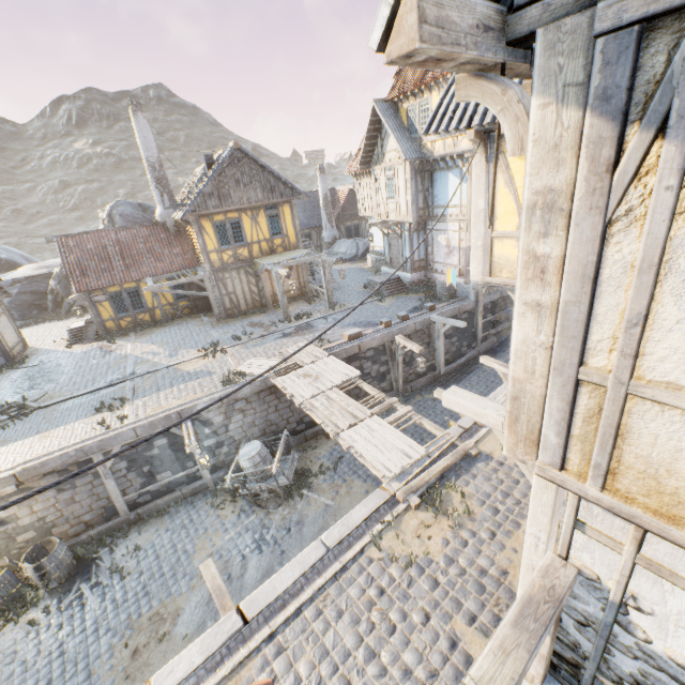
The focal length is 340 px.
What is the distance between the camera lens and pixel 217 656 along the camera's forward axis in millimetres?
5312

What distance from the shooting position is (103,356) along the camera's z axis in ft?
57.7

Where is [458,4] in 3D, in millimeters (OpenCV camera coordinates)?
(588, -1711, 1735)

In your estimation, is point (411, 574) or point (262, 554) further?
point (262, 554)

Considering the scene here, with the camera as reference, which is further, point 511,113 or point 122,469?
point 122,469

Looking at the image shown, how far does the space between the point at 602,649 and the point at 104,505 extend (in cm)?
1359

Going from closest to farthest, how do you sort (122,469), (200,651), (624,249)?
(624,249), (200,651), (122,469)

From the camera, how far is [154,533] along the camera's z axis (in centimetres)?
1144

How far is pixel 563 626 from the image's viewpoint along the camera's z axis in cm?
358

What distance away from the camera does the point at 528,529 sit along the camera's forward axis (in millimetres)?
4207

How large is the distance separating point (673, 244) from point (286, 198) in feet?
66.1

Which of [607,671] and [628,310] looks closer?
[628,310]

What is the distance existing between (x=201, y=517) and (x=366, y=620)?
8.28 m

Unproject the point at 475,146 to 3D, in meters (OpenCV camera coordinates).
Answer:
(2.52, -3.71, 6.47)

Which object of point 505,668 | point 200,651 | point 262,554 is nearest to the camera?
point 505,668

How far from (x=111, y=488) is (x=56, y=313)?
869 inches

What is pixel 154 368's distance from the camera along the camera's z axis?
15305mm

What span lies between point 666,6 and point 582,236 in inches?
38.4

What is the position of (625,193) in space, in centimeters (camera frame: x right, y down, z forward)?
(150, -79, 182)

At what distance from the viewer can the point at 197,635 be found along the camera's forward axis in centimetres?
857

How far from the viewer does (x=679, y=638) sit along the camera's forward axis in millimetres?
2678

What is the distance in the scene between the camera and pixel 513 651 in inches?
103

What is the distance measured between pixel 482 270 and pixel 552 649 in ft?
20.5
